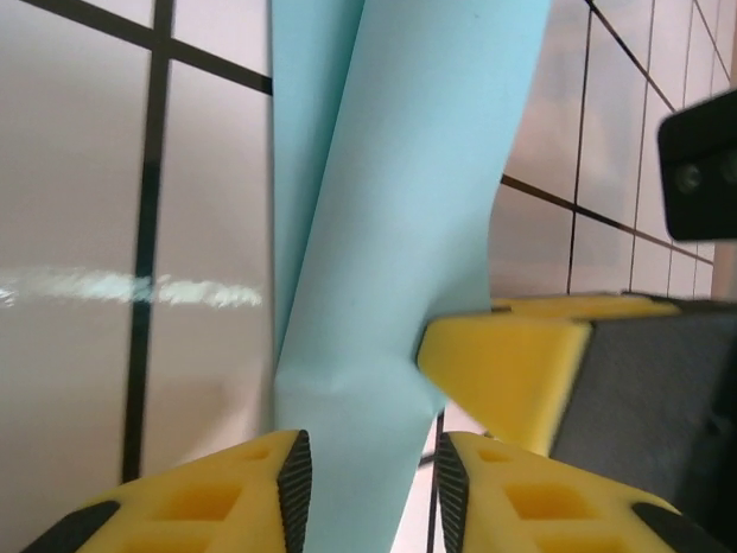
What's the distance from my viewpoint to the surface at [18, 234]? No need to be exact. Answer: 7 cm.
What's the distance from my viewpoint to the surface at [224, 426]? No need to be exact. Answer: 10 cm.
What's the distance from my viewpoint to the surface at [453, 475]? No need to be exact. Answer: 8 cm.
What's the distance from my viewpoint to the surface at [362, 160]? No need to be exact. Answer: 11 cm.
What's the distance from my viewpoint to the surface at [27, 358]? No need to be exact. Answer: 8 cm.
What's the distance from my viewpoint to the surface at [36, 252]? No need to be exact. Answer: 8 cm.
